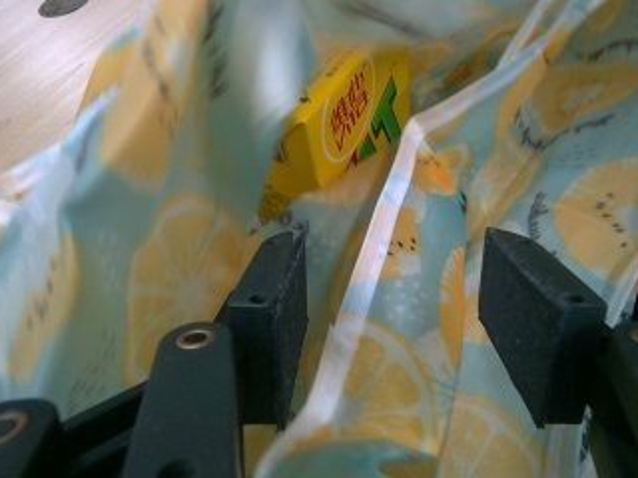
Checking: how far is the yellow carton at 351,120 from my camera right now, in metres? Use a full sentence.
In this image, the depth of the yellow carton at 351,120 is roughly 0.137 metres.
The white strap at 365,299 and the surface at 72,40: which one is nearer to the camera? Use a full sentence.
Between the white strap at 365,299 and the surface at 72,40, the lens is nearest to the white strap at 365,299.
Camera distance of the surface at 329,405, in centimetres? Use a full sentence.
The depth of the surface at 329,405 is 10.6 centimetres.
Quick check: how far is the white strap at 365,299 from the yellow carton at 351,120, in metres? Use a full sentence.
As the crow flies, the white strap at 365,299 to the yellow carton at 351,120 is 0.060 metres.
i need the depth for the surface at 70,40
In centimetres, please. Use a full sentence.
Along the camera's viewing axis, the surface at 70,40 is 38.5 centimetres out.
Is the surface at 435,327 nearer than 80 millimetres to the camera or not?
No.
